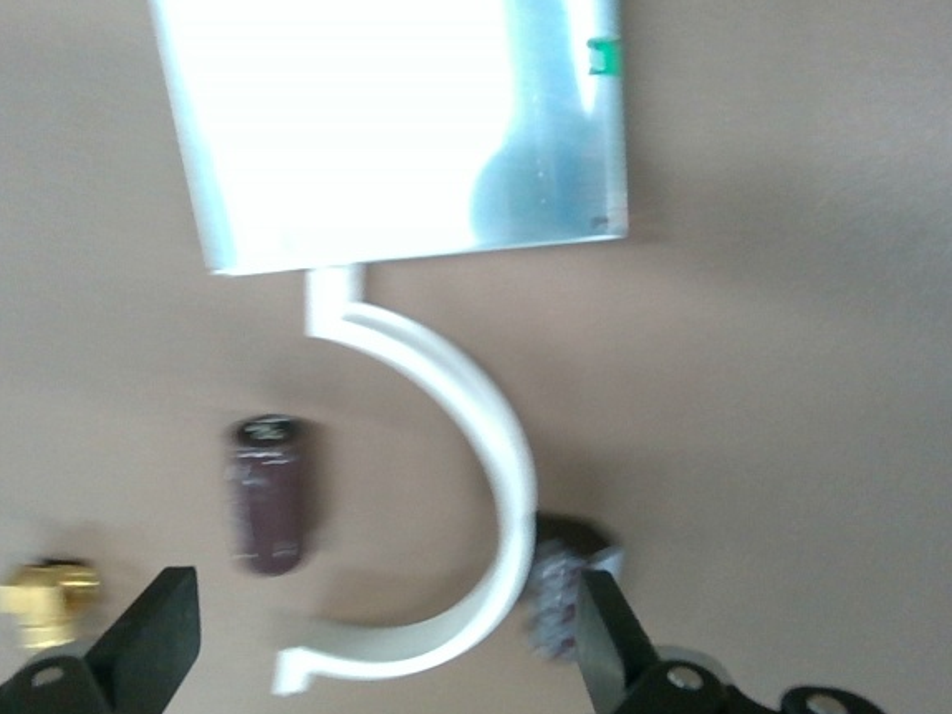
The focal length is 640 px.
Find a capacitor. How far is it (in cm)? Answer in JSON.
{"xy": [269, 494], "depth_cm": 25.5}
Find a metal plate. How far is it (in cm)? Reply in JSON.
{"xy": [389, 106], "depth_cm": 18.2}
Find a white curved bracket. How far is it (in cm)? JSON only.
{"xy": [509, 469], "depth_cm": 22.9}
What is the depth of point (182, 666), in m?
0.142
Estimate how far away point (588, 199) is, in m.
0.178
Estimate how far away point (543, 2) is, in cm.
16.5
